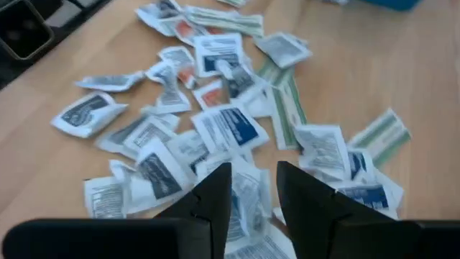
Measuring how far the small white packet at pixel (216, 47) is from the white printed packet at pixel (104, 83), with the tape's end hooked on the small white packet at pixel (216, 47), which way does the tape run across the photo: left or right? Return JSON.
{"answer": "left"}
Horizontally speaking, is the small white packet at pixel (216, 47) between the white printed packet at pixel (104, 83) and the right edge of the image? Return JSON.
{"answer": "yes"}
